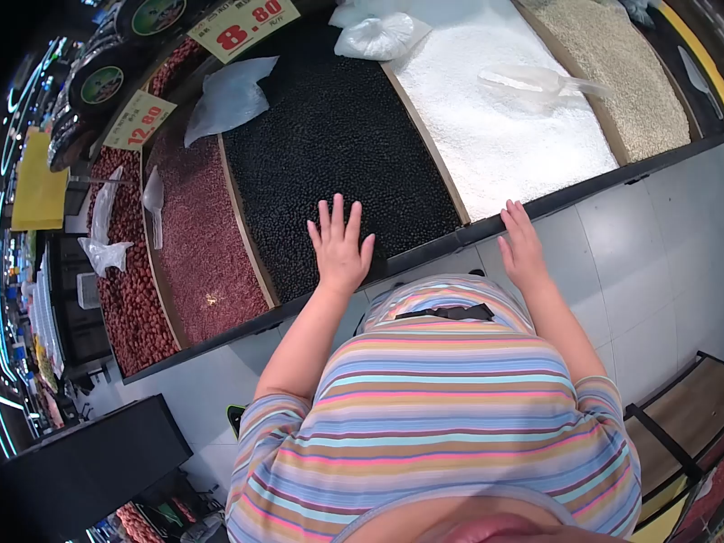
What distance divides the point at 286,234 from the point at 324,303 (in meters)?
0.183

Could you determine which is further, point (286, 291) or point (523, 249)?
point (286, 291)

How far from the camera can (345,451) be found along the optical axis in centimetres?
18.2

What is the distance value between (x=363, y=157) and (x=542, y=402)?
464 mm

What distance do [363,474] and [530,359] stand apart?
0.176 metres

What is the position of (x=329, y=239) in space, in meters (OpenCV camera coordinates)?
(-0.053, -0.051, 0.451)

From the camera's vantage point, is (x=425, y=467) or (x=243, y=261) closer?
(x=425, y=467)

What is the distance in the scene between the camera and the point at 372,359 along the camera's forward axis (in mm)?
241

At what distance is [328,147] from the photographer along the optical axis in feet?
1.574

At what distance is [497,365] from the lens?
21.3 centimetres

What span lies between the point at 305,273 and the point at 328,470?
430 millimetres

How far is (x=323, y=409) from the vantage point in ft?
0.741

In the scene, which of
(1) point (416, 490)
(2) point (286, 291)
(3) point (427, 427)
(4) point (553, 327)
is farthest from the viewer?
(2) point (286, 291)

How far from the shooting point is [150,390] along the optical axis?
6.496ft

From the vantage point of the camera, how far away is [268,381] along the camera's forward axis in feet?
1.227

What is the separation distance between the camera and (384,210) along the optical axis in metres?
0.482

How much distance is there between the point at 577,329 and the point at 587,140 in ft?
1.290

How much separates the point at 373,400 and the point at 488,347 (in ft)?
0.366

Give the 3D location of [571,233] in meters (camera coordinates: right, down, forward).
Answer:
(1.028, -0.202, 1.084)

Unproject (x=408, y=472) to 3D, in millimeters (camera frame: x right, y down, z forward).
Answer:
(28, 134, 149)

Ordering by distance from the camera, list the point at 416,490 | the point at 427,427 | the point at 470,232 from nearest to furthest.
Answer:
1. the point at 416,490
2. the point at 427,427
3. the point at 470,232

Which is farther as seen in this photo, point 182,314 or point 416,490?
point 182,314

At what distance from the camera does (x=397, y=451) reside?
17.0cm
